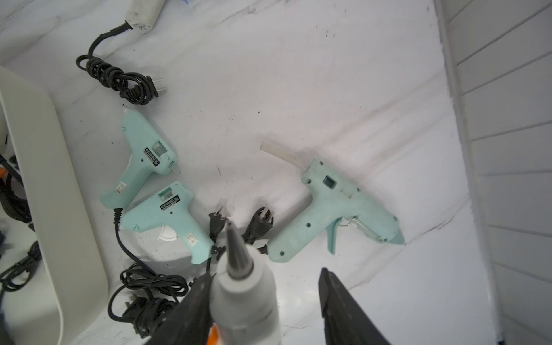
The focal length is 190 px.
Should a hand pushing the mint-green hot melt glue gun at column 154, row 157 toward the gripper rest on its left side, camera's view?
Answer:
Yes
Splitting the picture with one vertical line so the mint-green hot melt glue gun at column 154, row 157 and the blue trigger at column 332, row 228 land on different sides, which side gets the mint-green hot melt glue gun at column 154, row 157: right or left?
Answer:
Left
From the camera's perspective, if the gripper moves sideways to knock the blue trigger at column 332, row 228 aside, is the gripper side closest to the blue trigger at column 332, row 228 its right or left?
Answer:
Right
